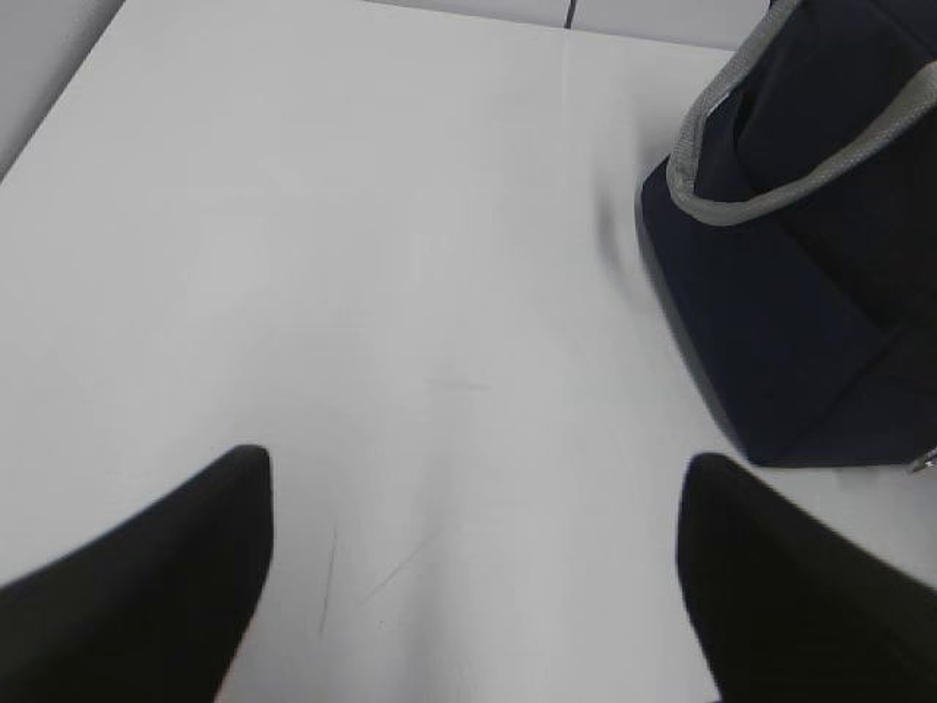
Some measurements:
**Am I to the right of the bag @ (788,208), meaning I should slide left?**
no

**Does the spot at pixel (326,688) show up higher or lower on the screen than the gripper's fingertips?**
lower

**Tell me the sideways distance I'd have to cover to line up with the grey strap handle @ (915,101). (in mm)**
183 millimeters right

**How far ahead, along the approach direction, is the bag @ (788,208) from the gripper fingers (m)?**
0.264 meters

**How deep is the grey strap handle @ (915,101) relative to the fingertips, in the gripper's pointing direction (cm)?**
21.8 centimeters

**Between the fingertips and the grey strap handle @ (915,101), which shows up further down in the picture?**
the fingertips

